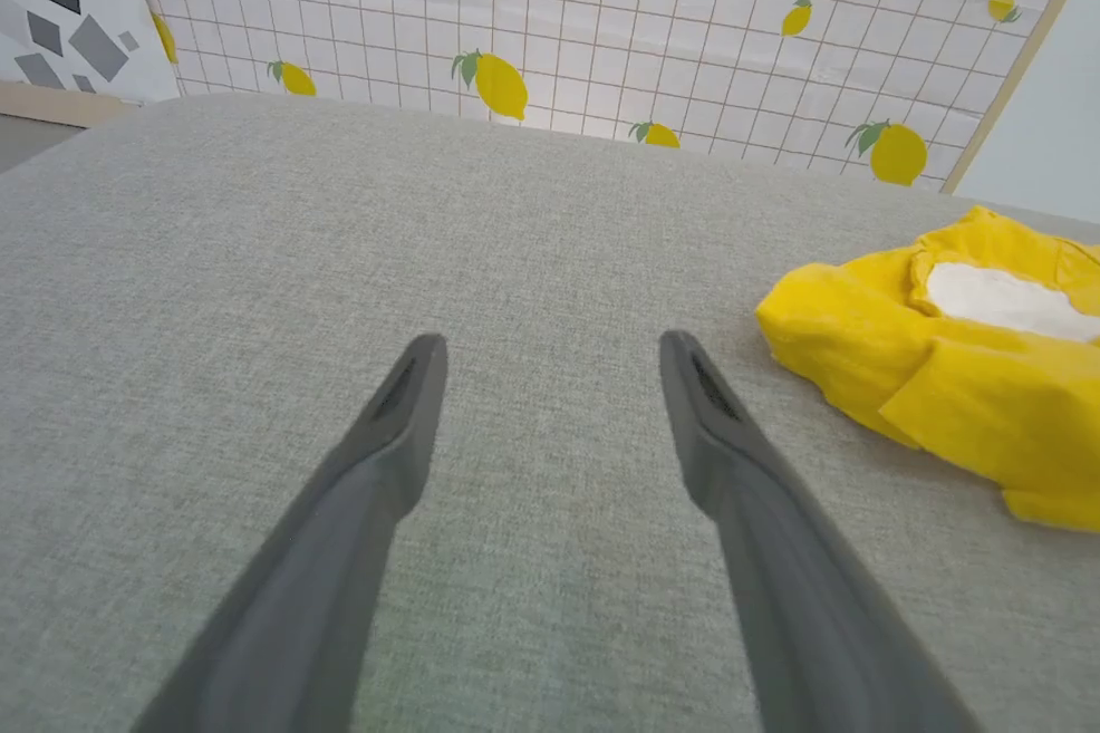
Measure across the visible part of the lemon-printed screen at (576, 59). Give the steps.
Actual span ≈ 122.1 cm
Edge pixels: (176, 59), (1022, 59)
Span in pixels = 1022 - 176 = 846 px
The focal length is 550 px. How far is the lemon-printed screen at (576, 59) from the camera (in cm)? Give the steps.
Depth = focal length × actual span / span in pixels = 550 × 122.1 / 846 = 79.4 cm
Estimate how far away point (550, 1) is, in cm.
73.0
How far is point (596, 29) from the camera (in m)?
0.74
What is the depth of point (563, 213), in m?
0.25
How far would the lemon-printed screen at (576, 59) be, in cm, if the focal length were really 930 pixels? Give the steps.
Depth = focal length × actual span / span in pixels = 930 × 122.1 / 846 = 134.2 cm
